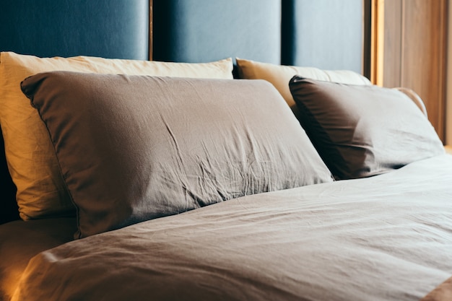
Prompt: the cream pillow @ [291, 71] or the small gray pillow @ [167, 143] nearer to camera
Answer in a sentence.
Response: Weighing the cream pillow @ [291, 71] against the small gray pillow @ [167, 143] for camera distance, the nearer is the small gray pillow.

